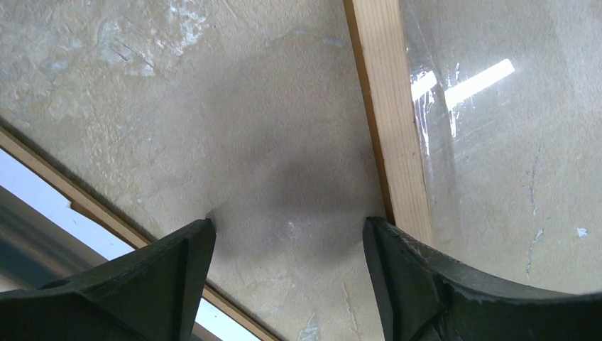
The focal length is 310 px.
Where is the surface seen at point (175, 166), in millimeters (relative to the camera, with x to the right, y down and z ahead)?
(-60, -3, 140)

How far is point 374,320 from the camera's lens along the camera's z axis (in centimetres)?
17.5

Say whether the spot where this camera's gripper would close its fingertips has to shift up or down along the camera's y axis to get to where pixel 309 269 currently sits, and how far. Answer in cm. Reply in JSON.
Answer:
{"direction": "down", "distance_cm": 2.6}

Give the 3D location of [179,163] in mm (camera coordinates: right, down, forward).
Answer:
(-58, -5, 139)

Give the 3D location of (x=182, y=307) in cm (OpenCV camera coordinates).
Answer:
(-4.5, 4.9, 11.0)

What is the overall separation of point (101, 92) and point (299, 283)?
13.1 centimetres

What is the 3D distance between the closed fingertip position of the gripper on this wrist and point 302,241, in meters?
0.013

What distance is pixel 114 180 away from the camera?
0.467ft

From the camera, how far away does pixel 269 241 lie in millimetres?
155

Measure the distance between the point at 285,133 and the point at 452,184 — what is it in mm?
82

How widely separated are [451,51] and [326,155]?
6.6 cm

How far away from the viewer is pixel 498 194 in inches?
5.74

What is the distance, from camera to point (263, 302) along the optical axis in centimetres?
17.0

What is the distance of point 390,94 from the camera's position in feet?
0.398

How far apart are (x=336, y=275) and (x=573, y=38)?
148mm

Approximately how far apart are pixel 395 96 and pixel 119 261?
113 mm

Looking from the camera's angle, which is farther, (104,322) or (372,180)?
(372,180)

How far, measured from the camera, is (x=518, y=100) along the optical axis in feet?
0.424

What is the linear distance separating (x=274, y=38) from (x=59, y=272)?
0.159 metres

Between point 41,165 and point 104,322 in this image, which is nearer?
point 104,322

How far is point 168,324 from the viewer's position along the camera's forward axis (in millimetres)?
100

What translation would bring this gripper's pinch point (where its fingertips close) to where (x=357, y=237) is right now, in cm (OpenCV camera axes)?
(3.4, 0.7, 0.6)

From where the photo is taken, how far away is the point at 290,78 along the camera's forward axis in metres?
0.126

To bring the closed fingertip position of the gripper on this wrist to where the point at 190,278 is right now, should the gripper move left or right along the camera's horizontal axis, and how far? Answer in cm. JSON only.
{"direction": "left", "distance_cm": 3.7}
